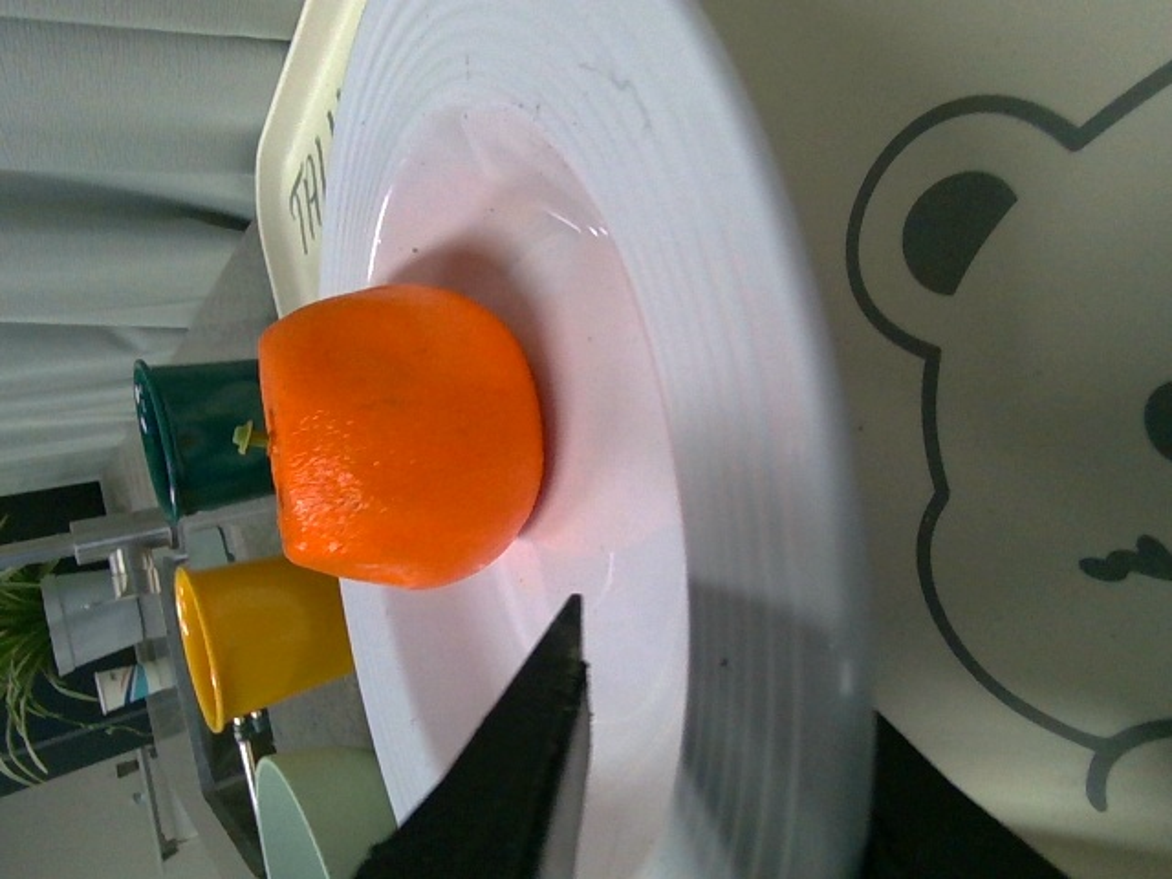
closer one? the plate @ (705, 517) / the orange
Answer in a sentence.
The plate is nearer the lens.
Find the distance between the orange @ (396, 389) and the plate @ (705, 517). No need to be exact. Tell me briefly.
About 9 cm.
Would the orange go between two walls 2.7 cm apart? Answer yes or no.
no
